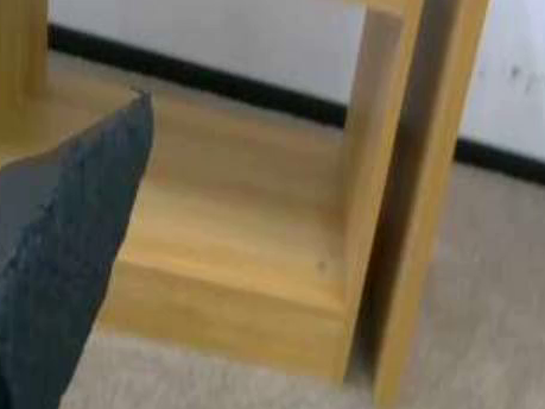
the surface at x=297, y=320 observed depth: 789 millimeters.
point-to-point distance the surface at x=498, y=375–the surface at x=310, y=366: 315 millimeters.
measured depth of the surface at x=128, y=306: 804 millimeters.
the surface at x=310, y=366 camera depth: 816 millimeters.
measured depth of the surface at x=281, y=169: 985 millimeters.
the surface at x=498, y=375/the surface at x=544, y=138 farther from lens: The surface at x=544, y=138.
